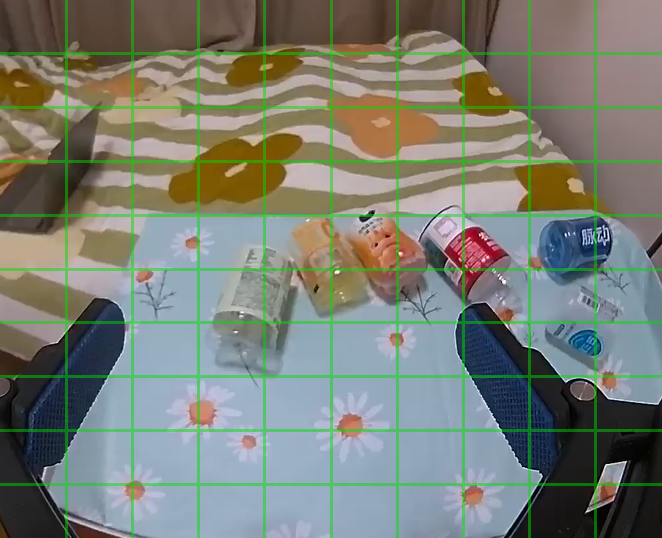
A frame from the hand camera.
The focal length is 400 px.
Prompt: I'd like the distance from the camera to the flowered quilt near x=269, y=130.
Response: 0.917 m.

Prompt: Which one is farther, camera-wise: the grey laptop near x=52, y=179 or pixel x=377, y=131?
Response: Pixel x=377, y=131.

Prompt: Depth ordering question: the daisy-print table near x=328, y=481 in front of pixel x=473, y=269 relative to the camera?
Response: Yes.

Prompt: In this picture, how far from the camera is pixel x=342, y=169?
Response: 0.827 m.

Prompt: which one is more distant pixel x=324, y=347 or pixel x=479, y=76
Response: Pixel x=479, y=76.

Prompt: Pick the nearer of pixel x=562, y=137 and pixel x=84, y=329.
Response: Pixel x=84, y=329.

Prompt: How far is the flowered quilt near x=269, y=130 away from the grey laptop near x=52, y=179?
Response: 0.520 m.

